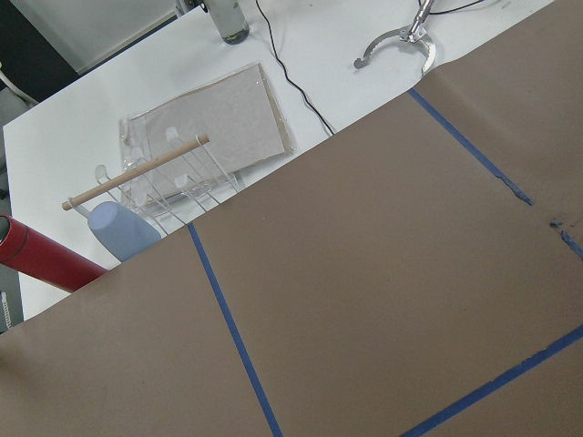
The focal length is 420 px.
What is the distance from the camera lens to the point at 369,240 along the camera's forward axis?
1.844ft

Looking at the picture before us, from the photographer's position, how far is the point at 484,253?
1.681 feet

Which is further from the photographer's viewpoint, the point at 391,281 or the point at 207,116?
the point at 207,116

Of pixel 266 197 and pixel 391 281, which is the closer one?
pixel 391 281

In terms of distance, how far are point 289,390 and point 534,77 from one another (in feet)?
1.79

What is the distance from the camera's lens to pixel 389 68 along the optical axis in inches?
32.61

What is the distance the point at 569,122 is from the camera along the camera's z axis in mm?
558

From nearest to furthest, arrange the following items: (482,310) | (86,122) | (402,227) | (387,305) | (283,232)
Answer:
(482,310) < (387,305) < (402,227) < (283,232) < (86,122)

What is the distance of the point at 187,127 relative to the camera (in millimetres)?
900

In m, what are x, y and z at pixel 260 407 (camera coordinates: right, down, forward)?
(-0.037, 0.223, 0.505)

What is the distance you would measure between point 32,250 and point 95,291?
10.7 centimetres

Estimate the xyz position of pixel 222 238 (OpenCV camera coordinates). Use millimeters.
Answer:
(-103, 27, 629)

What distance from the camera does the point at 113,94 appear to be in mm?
1037

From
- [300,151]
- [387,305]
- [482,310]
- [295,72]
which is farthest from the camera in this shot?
[295,72]

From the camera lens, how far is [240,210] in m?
0.64

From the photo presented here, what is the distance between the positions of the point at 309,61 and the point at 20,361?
75.6 cm

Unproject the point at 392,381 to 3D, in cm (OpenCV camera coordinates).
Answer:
(11.3, 18.1, 47.7)

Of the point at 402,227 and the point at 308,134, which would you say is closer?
the point at 402,227

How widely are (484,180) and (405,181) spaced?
3.91 inches

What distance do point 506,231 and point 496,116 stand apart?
0.18m

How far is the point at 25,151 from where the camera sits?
1.03 m

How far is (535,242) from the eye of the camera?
50.2cm

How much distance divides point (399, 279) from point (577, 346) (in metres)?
0.20
